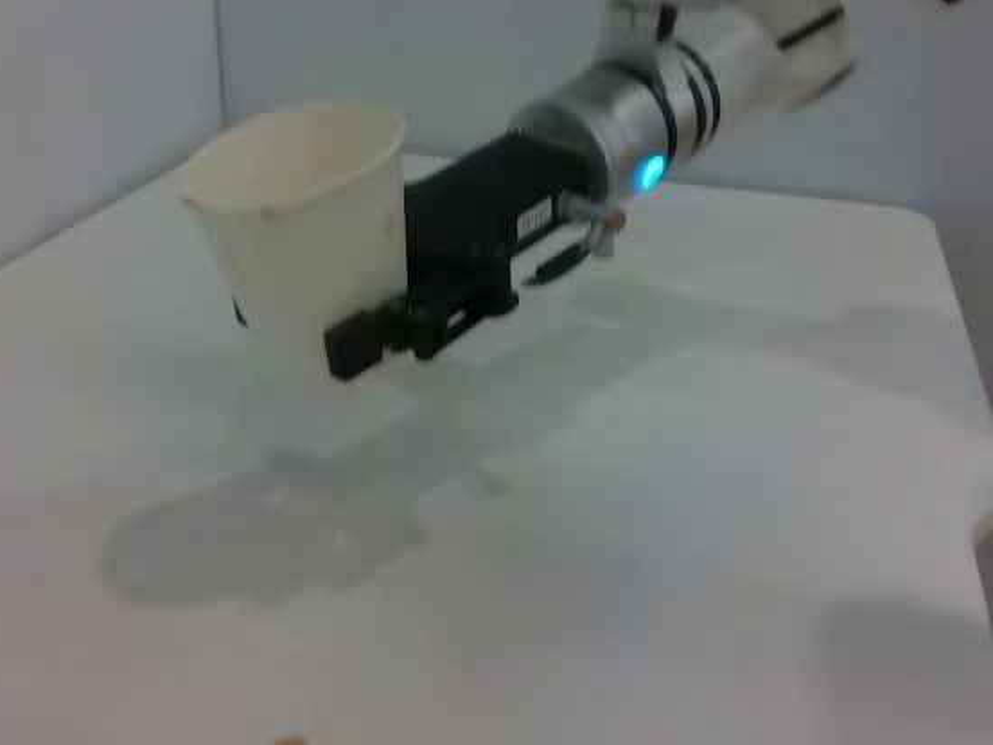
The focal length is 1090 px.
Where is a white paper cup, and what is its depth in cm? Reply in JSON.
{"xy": [304, 237], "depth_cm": 34.3}
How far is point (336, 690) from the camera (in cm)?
38.5
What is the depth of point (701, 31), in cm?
44.8
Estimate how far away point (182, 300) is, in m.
0.666
